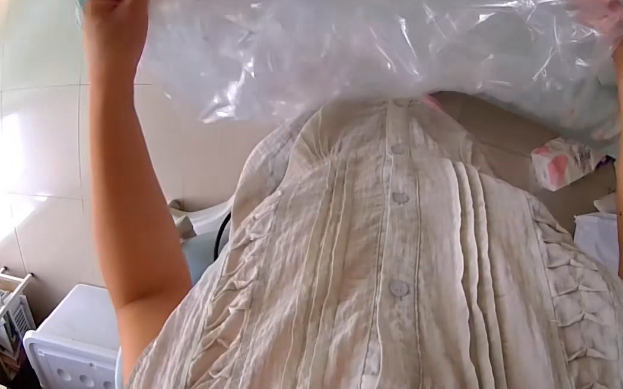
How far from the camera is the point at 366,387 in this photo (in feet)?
0.54

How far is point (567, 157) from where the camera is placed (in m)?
1.26

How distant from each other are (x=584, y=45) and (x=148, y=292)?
0.44m

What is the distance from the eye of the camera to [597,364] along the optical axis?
15.0cm

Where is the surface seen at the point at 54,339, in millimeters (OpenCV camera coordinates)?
(-1081, 516, 1136)

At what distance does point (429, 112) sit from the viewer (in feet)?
1.41

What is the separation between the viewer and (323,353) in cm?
19.0

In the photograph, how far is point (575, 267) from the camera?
195 mm

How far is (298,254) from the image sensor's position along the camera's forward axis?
0.826 ft

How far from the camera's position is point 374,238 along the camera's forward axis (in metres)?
0.26

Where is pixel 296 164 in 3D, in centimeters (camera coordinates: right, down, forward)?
(-1.6, -3.2, 38.9)

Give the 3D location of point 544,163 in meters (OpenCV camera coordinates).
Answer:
(0.940, -0.165, 1.276)

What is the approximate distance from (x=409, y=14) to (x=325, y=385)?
327 mm

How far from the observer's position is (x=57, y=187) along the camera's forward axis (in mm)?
2225
